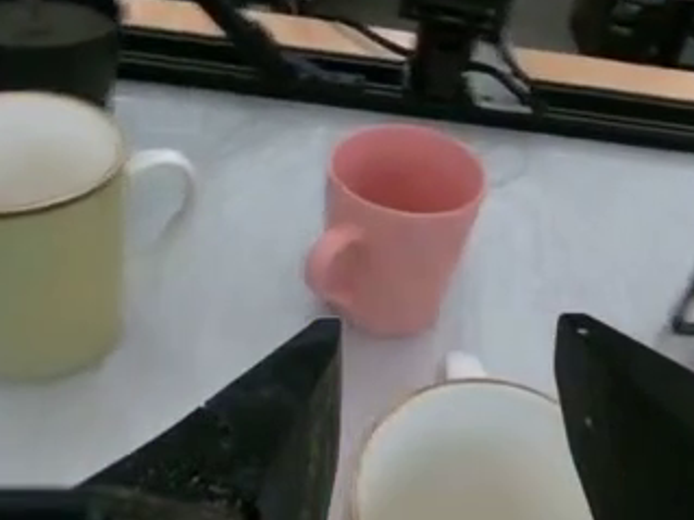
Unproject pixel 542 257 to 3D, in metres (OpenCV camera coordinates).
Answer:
(0.136, -0.002, 0.484)

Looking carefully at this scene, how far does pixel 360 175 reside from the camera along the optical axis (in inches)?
15.57

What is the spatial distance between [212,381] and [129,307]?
72mm

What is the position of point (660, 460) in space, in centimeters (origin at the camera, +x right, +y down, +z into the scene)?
(3.3, 2.1, 7.3)

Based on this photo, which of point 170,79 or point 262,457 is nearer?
point 262,457

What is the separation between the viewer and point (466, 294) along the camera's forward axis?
17.63 inches

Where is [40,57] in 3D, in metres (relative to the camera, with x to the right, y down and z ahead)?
(-0.186, -0.123, 0.427)

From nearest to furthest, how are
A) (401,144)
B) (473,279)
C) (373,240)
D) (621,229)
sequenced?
(373,240), (401,144), (473,279), (621,229)

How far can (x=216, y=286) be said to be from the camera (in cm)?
43.0

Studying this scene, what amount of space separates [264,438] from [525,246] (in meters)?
0.444

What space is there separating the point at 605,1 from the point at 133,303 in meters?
2.783

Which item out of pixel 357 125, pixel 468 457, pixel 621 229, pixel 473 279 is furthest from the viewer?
pixel 357 125

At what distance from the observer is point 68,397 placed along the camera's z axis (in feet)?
1.185

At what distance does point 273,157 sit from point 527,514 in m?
0.352

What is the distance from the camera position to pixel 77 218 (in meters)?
0.302

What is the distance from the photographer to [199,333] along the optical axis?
0.401 meters

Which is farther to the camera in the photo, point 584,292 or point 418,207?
point 584,292

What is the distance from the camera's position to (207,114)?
0.577 m

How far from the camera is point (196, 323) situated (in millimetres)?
406

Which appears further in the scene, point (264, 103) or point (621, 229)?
point (264, 103)

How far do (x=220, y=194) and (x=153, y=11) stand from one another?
0.297 meters

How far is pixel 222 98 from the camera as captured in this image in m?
0.598

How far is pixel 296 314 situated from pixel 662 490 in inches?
13.87
